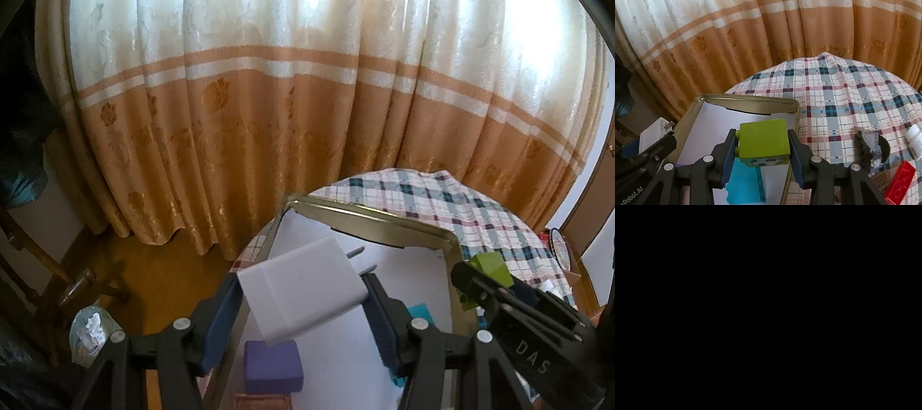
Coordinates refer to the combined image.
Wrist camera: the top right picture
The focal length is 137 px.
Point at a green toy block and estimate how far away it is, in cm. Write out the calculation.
Location: (765, 139)
Opposite edges: (737, 146), (789, 141)
Span in the image = √((789 − 737)² + (146 − 141)²) = 52 px
True span ≈ 3.9 cm
Depth = focal length × true span / span in the image = 137 × 3.9 / 52 = 10.3 cm
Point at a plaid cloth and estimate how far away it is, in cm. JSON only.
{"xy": [848, 95], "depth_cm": 21.9}
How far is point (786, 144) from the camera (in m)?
0.094
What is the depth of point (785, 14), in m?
0.395
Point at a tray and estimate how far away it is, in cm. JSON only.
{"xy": [750, 98], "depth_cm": 22.7}
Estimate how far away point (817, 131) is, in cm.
20.0
